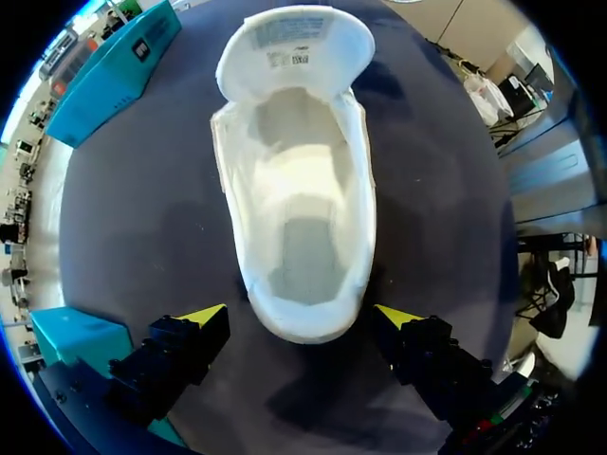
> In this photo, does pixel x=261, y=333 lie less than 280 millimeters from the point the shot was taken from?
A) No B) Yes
B)
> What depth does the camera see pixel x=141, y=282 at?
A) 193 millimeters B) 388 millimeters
A)
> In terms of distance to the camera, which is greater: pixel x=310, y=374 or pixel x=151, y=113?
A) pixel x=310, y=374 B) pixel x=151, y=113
B)
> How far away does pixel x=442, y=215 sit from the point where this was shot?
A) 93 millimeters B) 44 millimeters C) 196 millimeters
C)
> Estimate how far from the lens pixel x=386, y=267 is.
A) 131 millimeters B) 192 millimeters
B)
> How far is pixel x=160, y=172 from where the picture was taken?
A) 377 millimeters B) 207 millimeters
B)
